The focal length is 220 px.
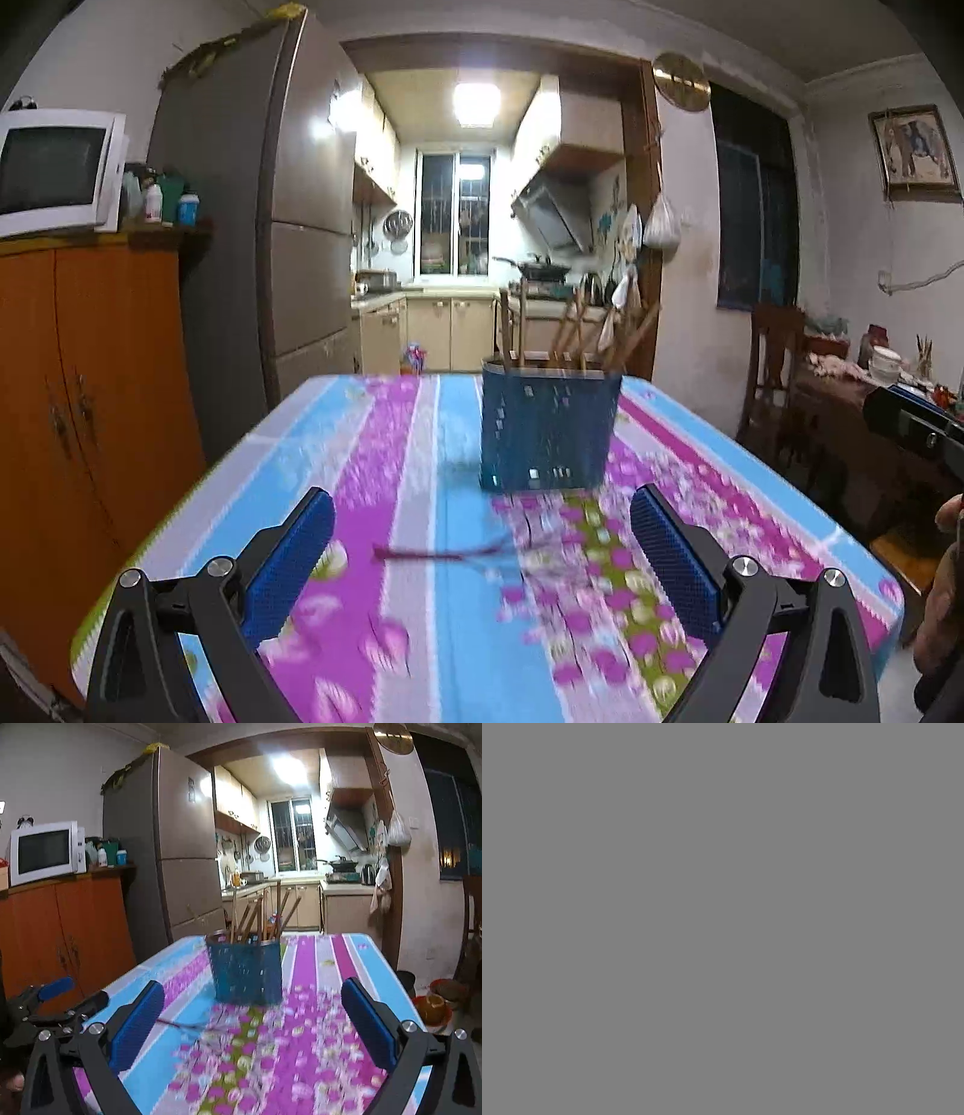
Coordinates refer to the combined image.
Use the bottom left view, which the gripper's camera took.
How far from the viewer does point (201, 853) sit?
1.307 m

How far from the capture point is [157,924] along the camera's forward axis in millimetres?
1110

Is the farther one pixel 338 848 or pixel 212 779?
pixel 338 848

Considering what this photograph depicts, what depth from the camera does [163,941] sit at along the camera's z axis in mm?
1121

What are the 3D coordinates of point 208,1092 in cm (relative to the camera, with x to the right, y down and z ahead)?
(-4.7, 23.1, 21.7)

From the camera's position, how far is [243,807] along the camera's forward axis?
2749 millimetres

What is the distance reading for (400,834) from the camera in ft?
3.465

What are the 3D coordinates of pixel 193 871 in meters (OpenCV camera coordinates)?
(-0.285, -0.283, 1.234)

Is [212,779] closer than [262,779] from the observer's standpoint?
Yes

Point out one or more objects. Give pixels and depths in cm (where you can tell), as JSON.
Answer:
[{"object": "blue perforated utensil holder", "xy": [247, 972], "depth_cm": 39.0}, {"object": "white microwave", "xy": [47, 852]}, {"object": "striped floral tablecloth", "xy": [322, 1042], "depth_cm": 28.2}, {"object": "tall fridge", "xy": [178, 849], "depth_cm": 110.9}, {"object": "orange bowl", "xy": [431, 1006]}, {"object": "orange cabinet", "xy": [59, 929]}]

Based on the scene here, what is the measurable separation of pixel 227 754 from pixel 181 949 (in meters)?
1.694

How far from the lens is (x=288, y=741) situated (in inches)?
50.19

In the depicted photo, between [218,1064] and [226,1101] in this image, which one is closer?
[226,1101]

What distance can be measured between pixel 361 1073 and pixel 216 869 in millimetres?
1437

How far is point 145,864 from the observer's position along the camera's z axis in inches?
41.75

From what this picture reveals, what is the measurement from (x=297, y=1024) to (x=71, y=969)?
0.956 metres

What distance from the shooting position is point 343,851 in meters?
3.029

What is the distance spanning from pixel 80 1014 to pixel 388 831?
164.9cm
